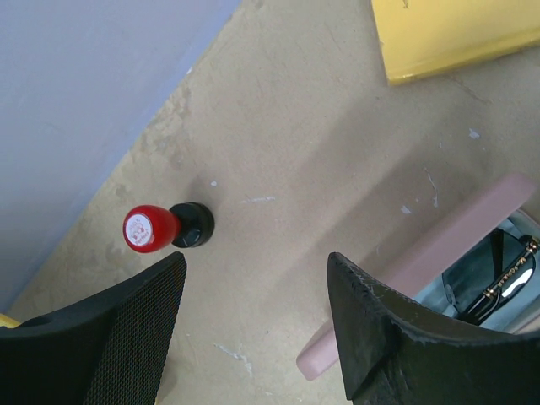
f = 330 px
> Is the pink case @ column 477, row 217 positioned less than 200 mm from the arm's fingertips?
yes
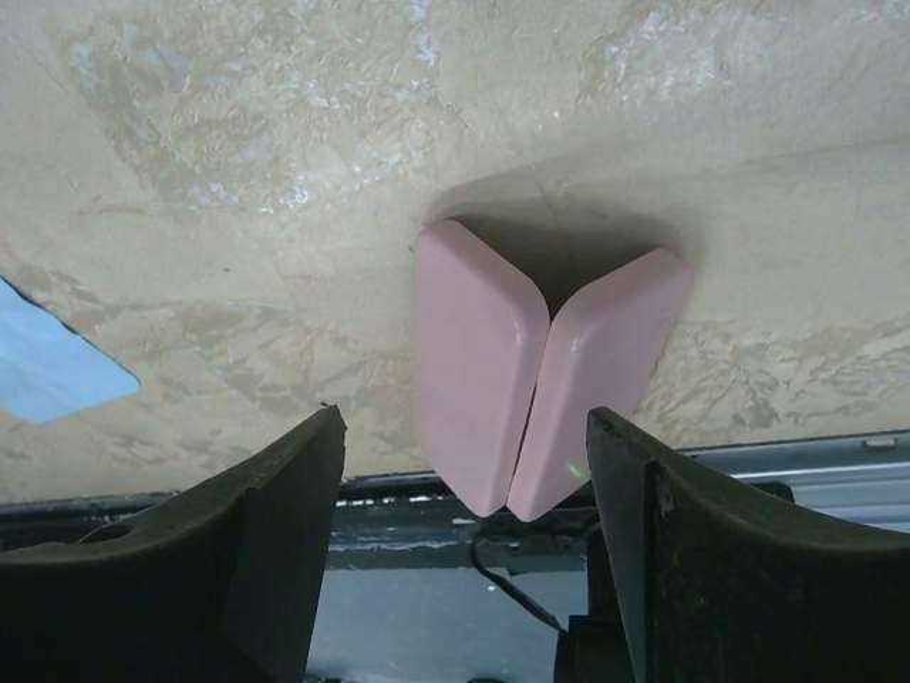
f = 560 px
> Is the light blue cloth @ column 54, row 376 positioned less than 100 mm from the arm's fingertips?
no
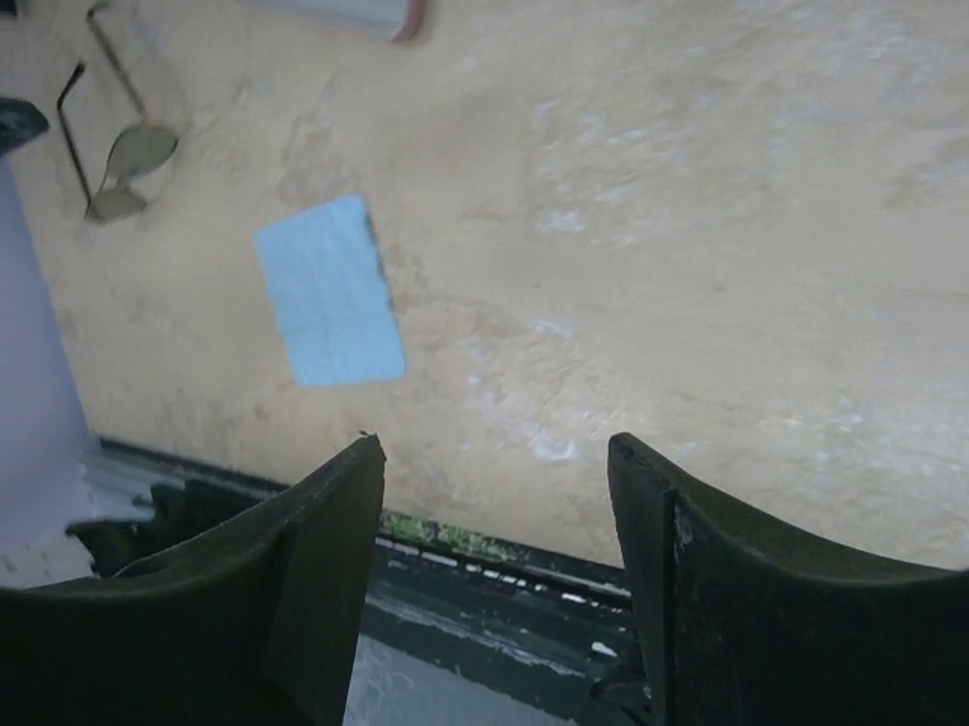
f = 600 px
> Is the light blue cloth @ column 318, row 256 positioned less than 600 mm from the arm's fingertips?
yes
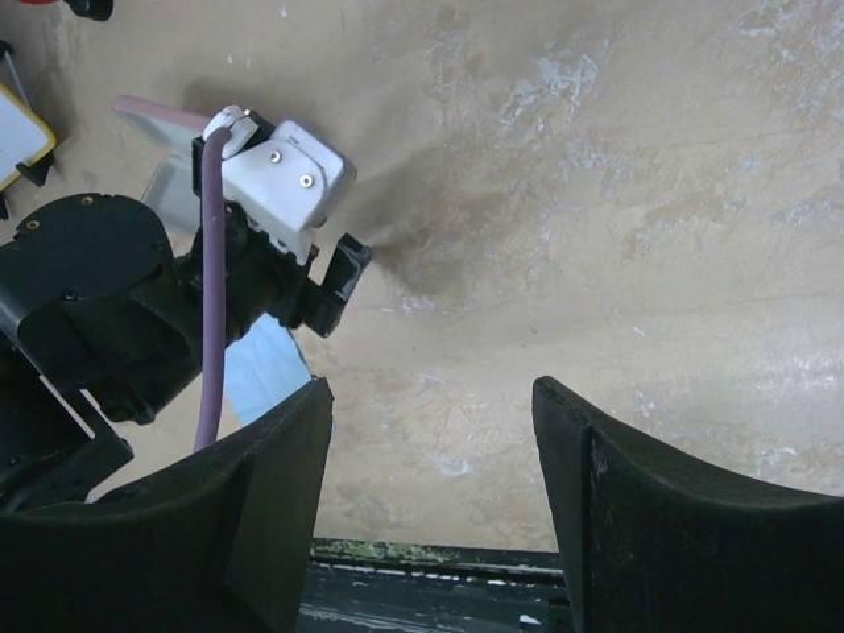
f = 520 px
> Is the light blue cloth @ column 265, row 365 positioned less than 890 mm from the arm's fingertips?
yes
